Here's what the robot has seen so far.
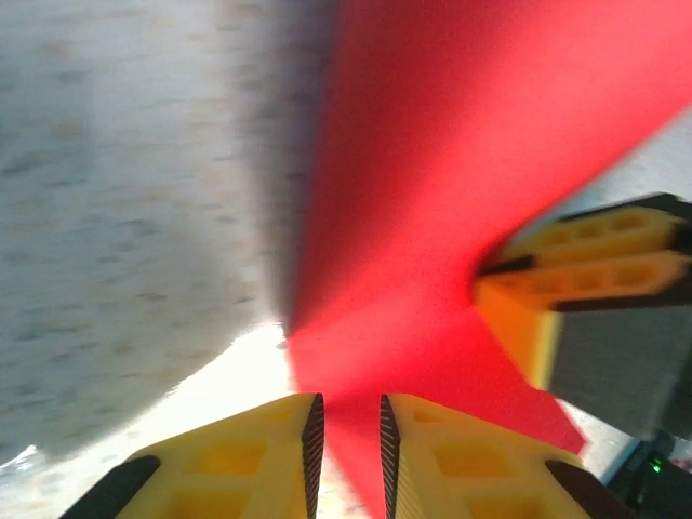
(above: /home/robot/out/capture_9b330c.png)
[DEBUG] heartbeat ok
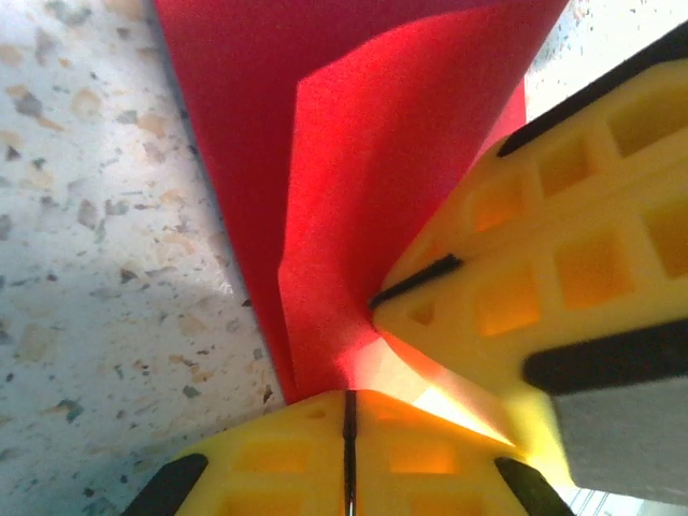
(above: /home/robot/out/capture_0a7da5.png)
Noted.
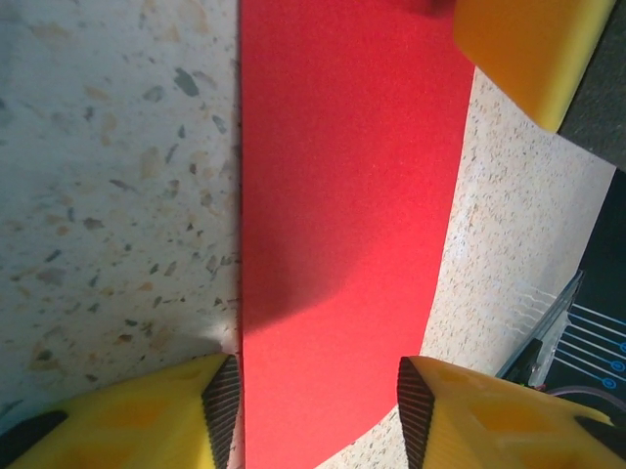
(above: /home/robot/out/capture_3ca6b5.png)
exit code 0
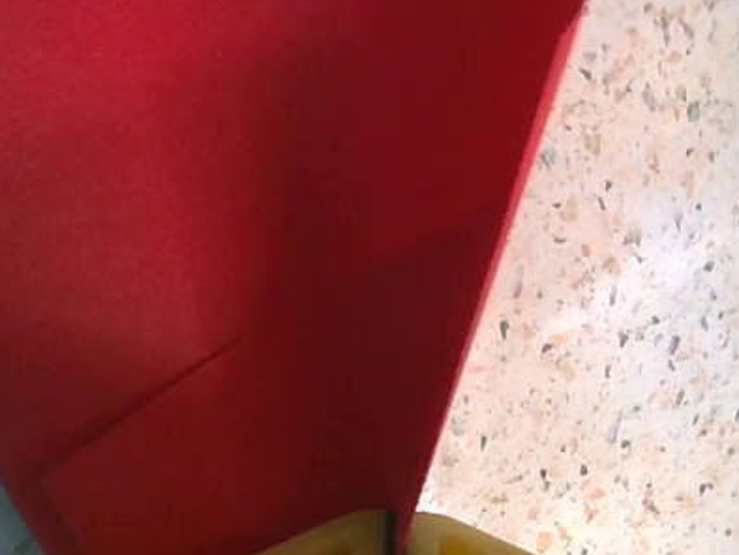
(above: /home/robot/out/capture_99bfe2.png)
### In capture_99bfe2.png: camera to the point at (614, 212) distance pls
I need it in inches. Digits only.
4.6

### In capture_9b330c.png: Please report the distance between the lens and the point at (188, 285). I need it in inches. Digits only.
3.7

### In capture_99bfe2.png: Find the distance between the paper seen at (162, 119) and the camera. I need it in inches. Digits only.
3.3

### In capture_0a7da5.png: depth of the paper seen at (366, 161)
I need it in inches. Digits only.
3.3

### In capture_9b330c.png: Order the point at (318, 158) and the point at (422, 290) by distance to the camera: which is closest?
point at (318, 158)

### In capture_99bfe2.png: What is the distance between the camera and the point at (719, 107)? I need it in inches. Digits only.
5.0

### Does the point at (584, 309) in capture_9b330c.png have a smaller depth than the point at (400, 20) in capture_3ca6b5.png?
No

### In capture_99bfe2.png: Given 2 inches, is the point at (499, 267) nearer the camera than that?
No

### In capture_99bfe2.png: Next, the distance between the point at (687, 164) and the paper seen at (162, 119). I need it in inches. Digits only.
3.5

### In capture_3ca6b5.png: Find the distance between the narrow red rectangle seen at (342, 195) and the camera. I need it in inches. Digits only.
4.1

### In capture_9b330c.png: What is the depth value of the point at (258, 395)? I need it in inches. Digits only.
4.5

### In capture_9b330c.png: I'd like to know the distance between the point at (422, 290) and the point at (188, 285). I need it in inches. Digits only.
3.1

